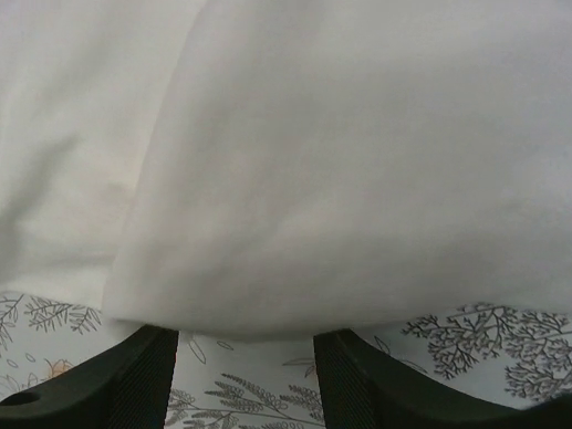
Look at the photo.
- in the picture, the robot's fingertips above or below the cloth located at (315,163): below
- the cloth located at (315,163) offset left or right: right: 1.8 cm
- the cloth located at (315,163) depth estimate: 10.8 cm
